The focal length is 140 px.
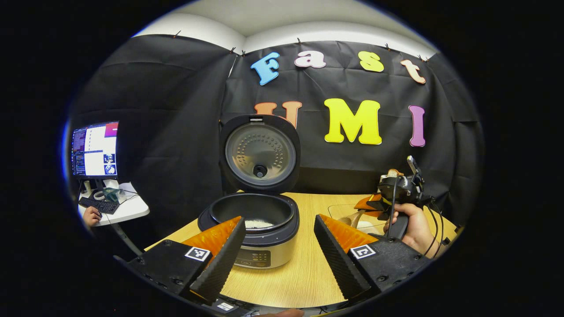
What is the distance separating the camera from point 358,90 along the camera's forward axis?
646mm

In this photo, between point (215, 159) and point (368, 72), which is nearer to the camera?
point (368, 72)

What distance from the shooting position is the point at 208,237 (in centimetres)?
8.6

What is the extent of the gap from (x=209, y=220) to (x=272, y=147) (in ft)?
0.800

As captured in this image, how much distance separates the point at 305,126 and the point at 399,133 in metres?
0.587

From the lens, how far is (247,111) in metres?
0.886

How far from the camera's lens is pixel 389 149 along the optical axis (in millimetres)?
624

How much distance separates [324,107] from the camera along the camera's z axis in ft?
2.432

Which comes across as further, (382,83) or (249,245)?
(382,83)

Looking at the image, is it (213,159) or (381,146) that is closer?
(381,146)

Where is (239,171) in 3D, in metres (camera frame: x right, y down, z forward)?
(-0.115, 0.039, 0.377)

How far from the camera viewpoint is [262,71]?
850 millimetres

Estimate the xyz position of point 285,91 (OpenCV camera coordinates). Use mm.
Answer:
(30, -513, 822)

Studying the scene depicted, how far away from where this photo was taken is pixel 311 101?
76.9 cm

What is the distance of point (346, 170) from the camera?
0.736 meters

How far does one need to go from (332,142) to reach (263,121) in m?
0.547

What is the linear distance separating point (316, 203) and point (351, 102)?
0.668 metres
